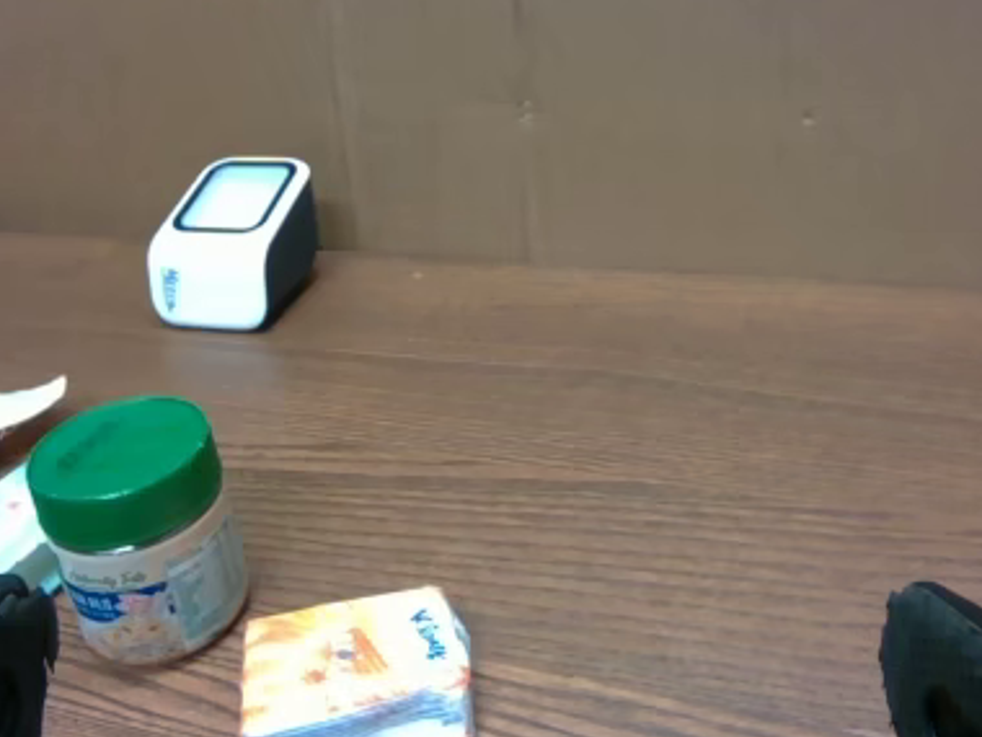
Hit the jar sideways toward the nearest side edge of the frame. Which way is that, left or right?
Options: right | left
left
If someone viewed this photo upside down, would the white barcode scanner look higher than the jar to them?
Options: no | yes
no
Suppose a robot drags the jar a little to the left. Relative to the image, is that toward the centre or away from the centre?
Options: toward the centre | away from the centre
away from the centre
